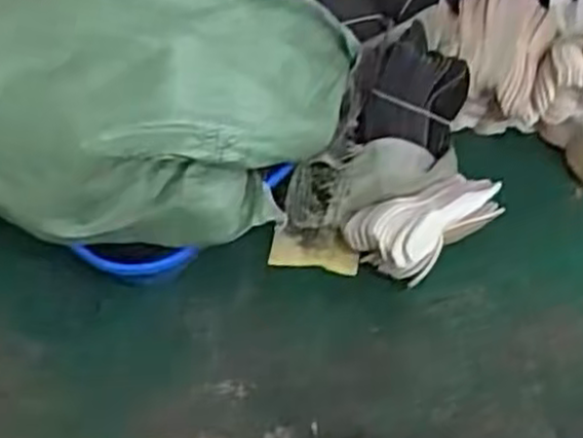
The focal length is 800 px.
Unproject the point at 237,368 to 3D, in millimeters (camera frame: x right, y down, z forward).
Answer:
(-102, 282, 1517)

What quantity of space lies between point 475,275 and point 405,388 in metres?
0.276

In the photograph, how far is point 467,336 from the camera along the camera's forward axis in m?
1.441

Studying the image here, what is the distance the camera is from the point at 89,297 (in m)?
1.434

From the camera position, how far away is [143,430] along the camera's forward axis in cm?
130.1

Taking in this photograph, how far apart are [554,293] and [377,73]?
20.79 inches

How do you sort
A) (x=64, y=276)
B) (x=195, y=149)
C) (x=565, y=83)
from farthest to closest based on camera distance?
(x=565, y=83), (x=64, y=276), (x=195, y=149)

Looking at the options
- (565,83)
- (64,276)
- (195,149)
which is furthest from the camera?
(565,83)

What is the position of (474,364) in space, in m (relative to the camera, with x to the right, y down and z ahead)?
(0.323, 0.256, 1.410)

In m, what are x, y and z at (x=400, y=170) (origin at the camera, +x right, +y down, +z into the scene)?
(0.199, -0.089, 1.461)

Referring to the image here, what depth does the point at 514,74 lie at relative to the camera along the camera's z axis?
155.8cm

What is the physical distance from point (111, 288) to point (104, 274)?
0.032 metres

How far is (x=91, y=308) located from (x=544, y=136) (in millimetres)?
968

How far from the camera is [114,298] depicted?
1.443 metres

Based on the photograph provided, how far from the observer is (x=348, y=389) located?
1.333m

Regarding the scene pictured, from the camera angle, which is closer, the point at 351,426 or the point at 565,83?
the point at 351,426

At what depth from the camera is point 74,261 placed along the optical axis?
1.406 meters

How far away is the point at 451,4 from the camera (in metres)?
1.681

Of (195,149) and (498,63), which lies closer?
(195,149)

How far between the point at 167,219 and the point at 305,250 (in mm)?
308

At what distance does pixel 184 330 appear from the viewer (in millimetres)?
1485

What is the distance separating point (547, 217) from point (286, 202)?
20.67 inches

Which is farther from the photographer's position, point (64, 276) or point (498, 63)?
point (498, 63)
